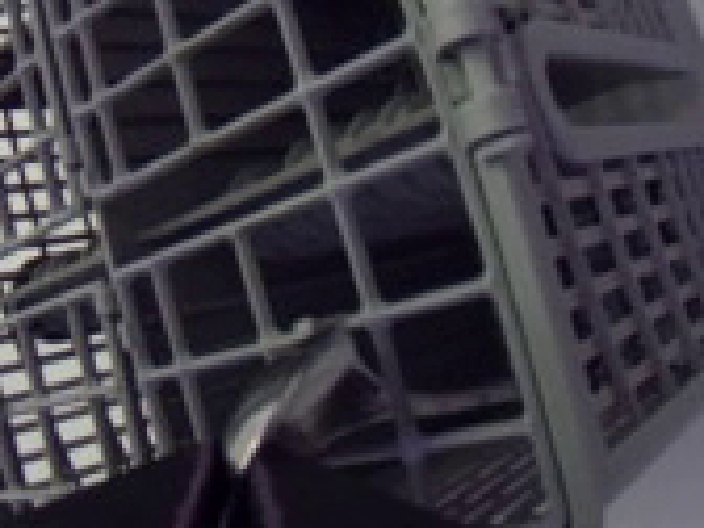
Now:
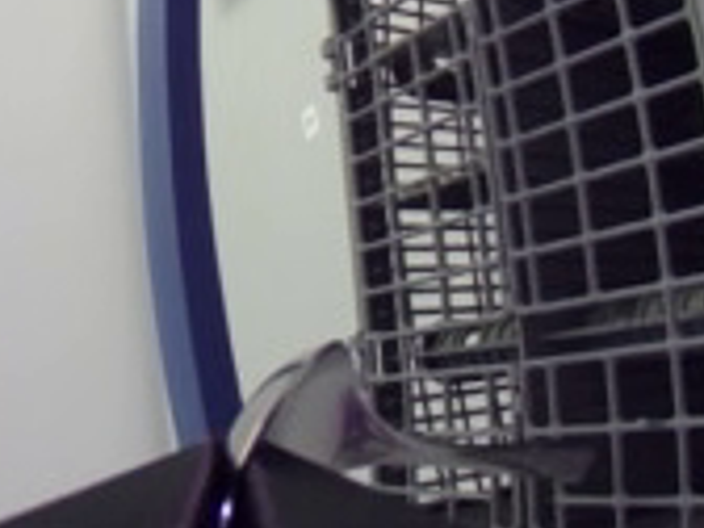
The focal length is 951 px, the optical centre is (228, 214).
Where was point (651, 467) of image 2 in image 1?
[326, 428]
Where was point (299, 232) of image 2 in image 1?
out of view
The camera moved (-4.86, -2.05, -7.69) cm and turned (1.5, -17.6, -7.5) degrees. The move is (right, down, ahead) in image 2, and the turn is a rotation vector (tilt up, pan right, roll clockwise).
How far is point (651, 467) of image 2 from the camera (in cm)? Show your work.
Match in image 1: (326, 428)
Lens distortion: too large to triangulate
Estimated depth ≈ 19.7 cm
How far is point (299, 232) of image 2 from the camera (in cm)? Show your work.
Match in image 1: out of view, so can't triangulate
Estimated depth ≈ 56.8 cm
